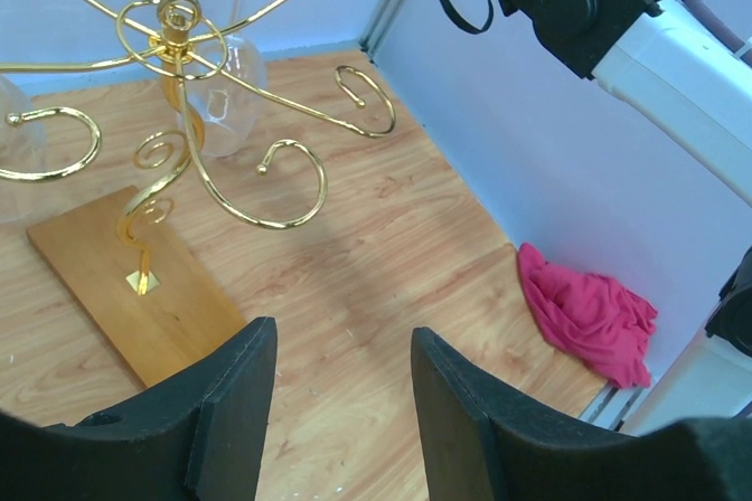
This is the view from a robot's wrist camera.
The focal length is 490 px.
With respect to the gold rack at (172, 41), the pink cloth at (594, 318) is positioned to the right in the frame.
the pink cloth at (594, 318) is the destination; in depth from the camera, the gold rack at (172, 41) goes farther
Vertical direction of the gold rack at (172, 41) from the pink cloth at (594, 318) in the frame: up
